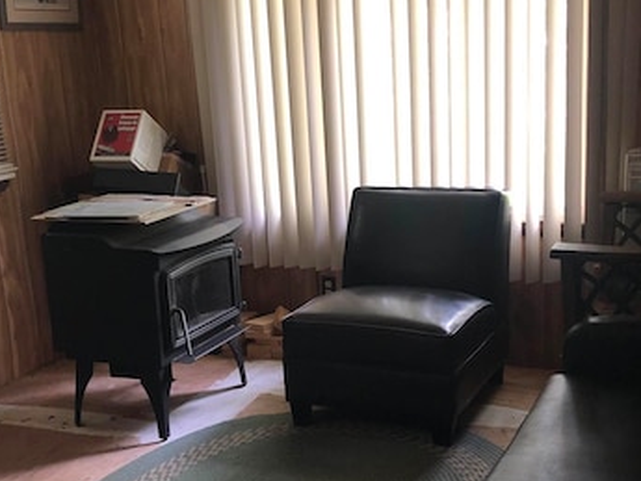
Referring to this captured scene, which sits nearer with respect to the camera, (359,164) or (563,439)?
(563,439)

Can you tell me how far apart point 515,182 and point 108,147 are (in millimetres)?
1756

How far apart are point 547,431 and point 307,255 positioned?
6.76 ft

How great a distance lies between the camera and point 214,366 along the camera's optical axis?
157 inches

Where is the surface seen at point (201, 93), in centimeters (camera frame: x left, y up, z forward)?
(54, 67, 405)

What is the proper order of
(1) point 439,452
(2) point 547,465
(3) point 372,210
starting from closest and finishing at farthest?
1. (2) point 547,465
2. (1) point 439,452
3. (3) point 372,210

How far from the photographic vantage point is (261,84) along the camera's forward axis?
394 cm

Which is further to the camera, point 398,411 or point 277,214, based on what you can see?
point 277,214

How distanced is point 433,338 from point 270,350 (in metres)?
1.27

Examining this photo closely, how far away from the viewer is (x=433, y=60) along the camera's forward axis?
3.61 meters

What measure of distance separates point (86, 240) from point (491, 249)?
1477 millimetres

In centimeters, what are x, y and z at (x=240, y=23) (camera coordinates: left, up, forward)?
(35, 95, 391)

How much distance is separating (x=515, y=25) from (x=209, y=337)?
1.69m

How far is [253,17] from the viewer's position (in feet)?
12.7

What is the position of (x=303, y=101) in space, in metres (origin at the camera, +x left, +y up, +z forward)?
(0.07, 0.60, 3.87)

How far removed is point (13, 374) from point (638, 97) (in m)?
2.85

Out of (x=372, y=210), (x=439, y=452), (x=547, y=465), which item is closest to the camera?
(x=547, y=465)

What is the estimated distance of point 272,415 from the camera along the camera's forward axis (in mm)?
3364

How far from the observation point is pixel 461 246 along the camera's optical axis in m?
3.34

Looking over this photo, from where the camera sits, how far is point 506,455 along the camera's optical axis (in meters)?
2.00

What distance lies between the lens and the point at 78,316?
325 cm

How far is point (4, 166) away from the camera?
12.4 feet

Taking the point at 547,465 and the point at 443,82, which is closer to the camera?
the point at 547,465
